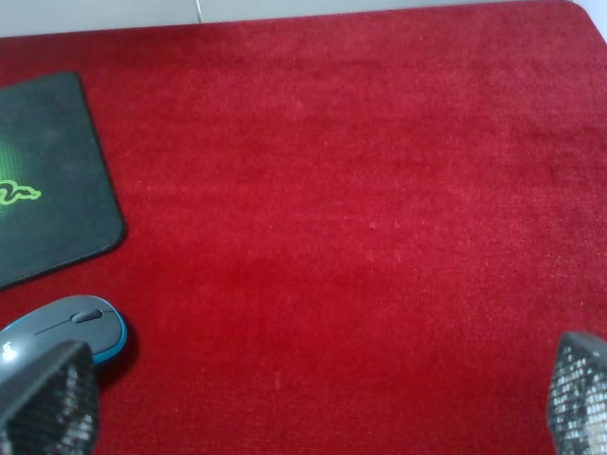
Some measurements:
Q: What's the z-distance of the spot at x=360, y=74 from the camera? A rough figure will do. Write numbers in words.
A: Fifty-nine centimetres.
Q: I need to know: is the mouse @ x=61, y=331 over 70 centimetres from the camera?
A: No.
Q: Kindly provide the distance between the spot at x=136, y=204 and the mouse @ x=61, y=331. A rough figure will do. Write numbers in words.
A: Fourteen centimetres.
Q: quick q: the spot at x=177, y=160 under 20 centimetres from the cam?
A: No.
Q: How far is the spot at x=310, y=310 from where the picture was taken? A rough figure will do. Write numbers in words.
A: Forty-two centimetres.
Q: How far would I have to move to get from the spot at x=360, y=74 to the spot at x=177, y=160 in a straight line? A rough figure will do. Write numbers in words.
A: Twenty centimetres.
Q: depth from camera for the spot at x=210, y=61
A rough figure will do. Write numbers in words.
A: Sixty-two centimetres.
